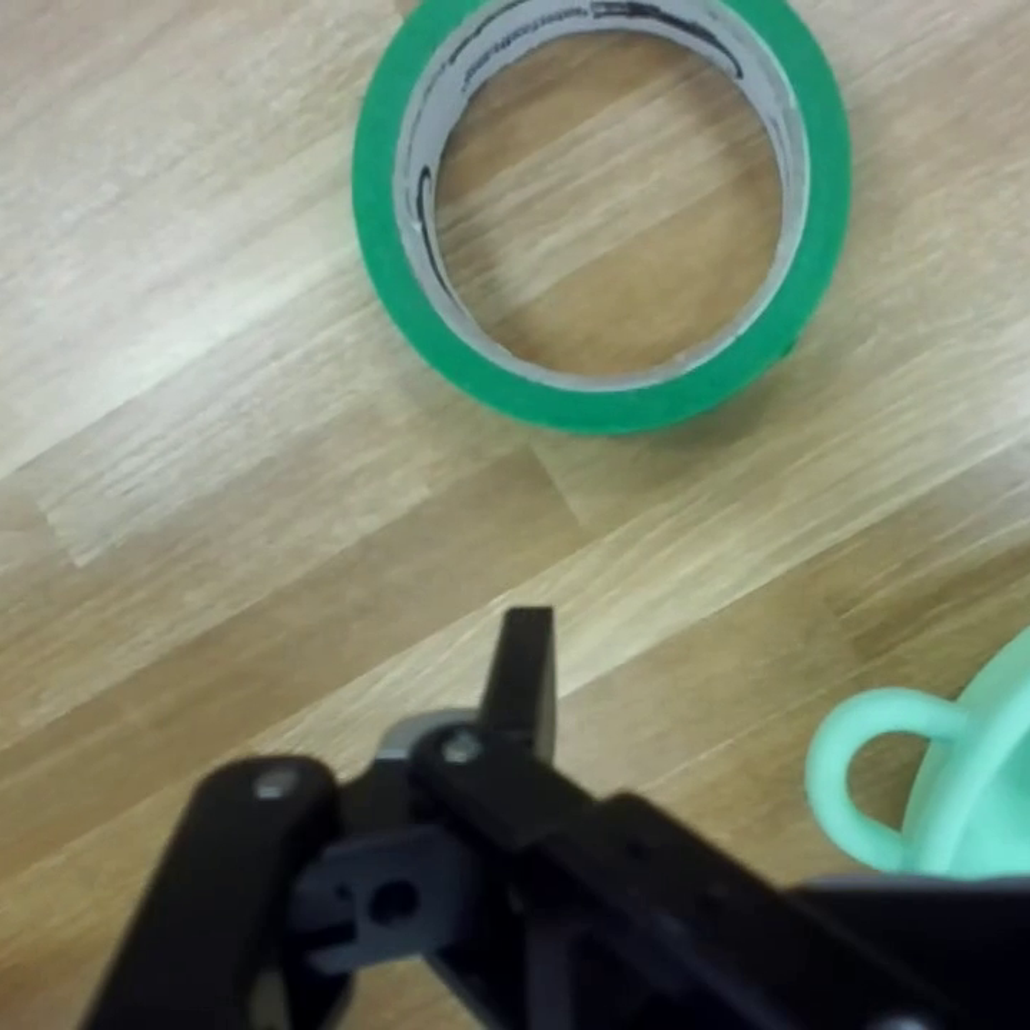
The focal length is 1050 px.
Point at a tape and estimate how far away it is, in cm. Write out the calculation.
Pixel: (386, 188)
Endpoints: (355, 217), (847, 217)
Size in the image = 847 - 355 = 492 px
True size: about 9.8 cm
Distance from the camera = focal length * true size / size in the image = 1050 * 9.8 / 492 = 20.9 cm
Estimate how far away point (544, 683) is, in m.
0.14
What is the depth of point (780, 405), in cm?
23.4
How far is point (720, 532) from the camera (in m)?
0.24
